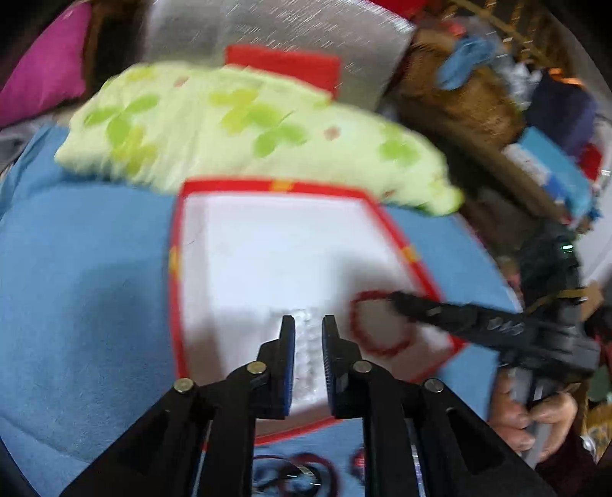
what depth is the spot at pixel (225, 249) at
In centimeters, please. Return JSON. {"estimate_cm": 22.2}
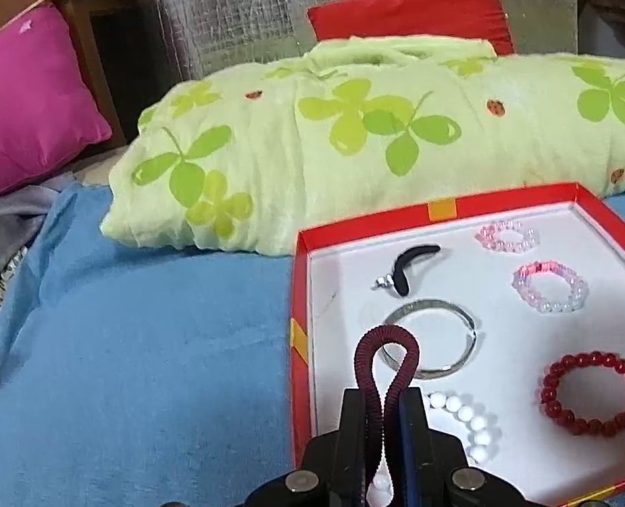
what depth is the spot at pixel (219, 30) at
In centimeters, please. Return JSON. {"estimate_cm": 87.2}
